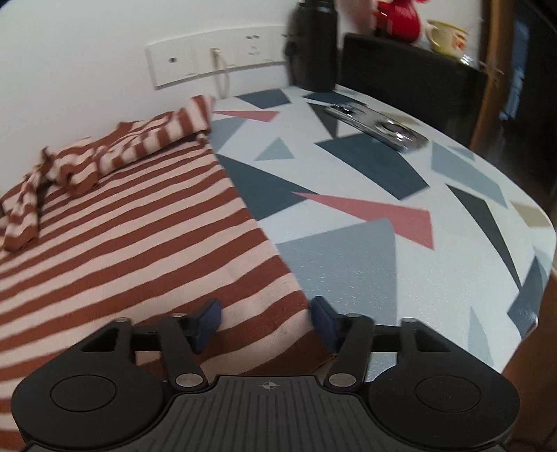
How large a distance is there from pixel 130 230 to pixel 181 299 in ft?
0.336

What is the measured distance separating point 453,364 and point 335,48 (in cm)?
60.2

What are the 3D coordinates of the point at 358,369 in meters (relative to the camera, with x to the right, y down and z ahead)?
(0.025, 0.033, 0.060)

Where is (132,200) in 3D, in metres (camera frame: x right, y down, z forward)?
(-0.145, -0.046, 0.255)

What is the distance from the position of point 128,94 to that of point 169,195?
31.8 centimetres

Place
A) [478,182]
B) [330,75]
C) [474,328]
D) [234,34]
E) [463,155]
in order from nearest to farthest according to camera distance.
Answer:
[474,328], [478,182], [463,155], [234,34], [330,75]

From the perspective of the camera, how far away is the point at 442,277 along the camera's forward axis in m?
0.178

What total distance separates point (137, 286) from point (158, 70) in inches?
17.05

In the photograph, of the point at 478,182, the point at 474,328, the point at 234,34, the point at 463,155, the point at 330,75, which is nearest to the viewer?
the point at 474,328

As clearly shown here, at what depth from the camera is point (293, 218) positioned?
0.232 metres

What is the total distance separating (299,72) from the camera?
49.6cm

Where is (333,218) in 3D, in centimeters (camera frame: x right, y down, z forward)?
(6.1, -2.3, 23.0)

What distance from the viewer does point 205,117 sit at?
0.324 metres

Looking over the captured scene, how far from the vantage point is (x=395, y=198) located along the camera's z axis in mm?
246

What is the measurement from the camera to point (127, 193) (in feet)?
0.872

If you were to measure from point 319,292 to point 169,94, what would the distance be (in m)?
0.478

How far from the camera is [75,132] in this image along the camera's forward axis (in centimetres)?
37.3

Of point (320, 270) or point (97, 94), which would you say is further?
point (97, 94)

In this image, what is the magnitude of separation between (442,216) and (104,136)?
0.571m

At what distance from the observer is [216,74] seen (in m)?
0.450

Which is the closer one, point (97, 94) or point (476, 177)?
point (476, 177)

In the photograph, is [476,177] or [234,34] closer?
[476,177]

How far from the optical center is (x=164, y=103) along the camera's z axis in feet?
1.446
